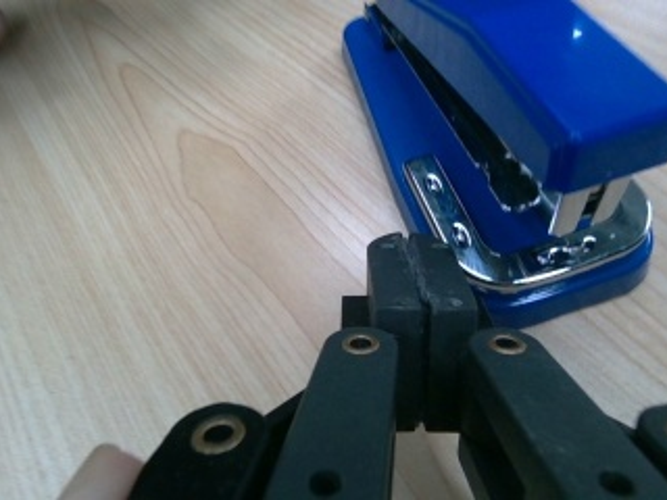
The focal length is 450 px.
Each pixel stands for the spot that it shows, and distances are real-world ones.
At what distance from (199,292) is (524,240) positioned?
0.296 ft

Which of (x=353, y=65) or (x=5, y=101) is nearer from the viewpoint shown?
(x=353, y=65)

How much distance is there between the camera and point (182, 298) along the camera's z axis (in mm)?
134

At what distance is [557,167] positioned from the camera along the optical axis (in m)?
0.072

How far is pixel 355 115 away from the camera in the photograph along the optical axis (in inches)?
6.42

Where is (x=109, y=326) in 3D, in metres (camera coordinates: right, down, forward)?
(-0.063, 0.022, 0.134)

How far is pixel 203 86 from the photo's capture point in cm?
18.7

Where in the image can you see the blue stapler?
(513, 126)

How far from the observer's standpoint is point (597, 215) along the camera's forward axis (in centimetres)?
8.8

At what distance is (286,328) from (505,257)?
0.195ft

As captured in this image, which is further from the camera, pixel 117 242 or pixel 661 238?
pixel 117 242

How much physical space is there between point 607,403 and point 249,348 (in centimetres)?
8.8

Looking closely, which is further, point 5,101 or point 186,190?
point 5,101

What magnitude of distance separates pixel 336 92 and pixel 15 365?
134mm

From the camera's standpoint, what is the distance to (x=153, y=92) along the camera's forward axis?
19.0 centimetres

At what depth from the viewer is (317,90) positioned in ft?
0.571

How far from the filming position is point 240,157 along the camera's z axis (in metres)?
0.161

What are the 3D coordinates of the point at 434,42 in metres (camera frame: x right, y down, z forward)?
(0.021, -0.043, 0.092)
